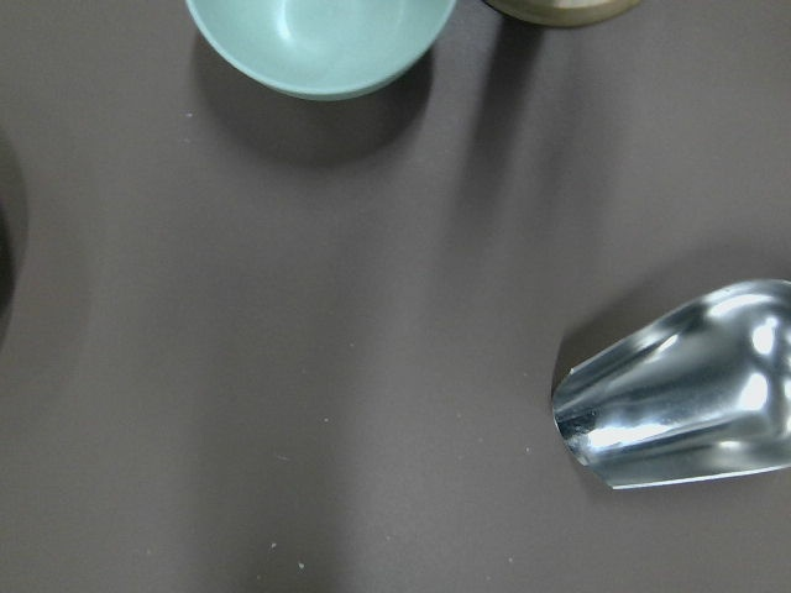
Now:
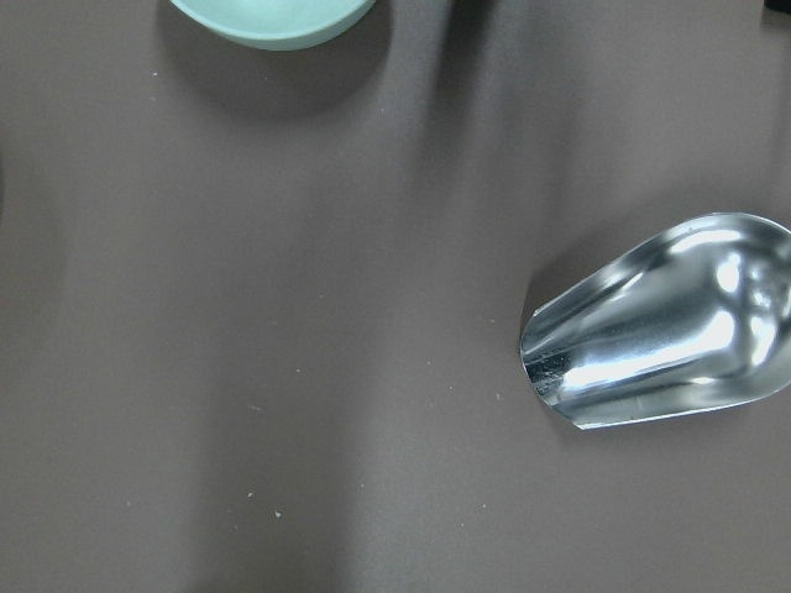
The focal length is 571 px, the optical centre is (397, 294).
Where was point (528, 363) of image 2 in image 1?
[560, 420]
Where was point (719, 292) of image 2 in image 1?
[754, 354]
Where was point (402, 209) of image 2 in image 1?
[436, 259]
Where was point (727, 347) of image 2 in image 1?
[760, 410]
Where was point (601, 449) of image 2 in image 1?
[630, 507]
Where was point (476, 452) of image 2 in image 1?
[504, 507]
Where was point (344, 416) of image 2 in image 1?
[371, 467]
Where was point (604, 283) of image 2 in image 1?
[641, 344]
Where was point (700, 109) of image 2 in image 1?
[738, 168]
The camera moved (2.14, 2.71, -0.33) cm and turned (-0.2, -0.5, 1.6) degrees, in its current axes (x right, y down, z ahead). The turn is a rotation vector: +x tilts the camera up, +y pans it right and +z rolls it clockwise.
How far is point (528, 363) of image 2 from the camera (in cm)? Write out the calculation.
In image 1: (560, 420)
Lens distortion: small
With the camera's turn undone = (560, 420) rotated by (0.2, 0.5, -1.6) degrees = (569, 414)
Shift in y = 414 − 363 = 51 px
Pixels from centre = 414 − 294 = 120 px
Depth = (focal length × move down − pixels from centre × move ahead) / shift = (571 × 2.71 − 120 × (-0.33)) / 51 = (1547.41 − (-39.6)) / 51 = 1587.01 / 51 = 31.1 cm
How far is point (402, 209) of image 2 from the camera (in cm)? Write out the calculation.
In image 1: (436, 259)
Lens distortion: small
With the camera's turn undone = (436, 259) rotated by (0.2, 0.5, -1.6) degrees = (440, 256)
Shift in y = 256 − 209 = 47 px
Pixels from centre = 256 − 294 = -38 px
Depth = (focal length × move down − pixels from centre × move ahead) / shift = (571 × 2.71 − (-38) × (-0.33)) / 47 = (1547.41 − 12.54) / 47 = 1534.87 / 47 = 32.7 cm
